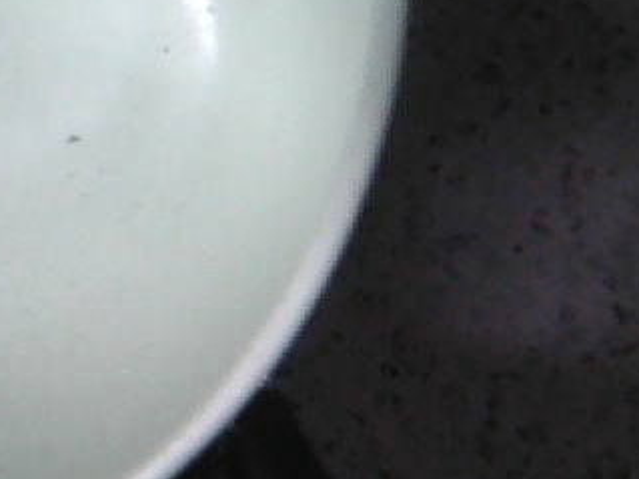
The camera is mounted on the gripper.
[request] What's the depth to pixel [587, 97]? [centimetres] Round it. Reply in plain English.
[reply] The camera sees pixel [587, 97] at a depth of 14 cm.
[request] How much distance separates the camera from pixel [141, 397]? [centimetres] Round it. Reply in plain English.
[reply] Pixel [141, 397] is at a depth of 11 cm.
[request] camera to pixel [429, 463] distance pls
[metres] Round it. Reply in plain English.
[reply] Pixel [429, 463] sits 0.15 m from the camera.
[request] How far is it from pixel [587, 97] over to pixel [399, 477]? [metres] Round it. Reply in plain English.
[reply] Pixel [399, 477] lies at a distance from pixel [587, 97] of about 0.06 m.
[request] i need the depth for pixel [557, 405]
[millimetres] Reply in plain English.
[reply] Pixel [557, 405] lies at roughly 144 mm from the camera.
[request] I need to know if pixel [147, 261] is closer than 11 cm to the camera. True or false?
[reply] False
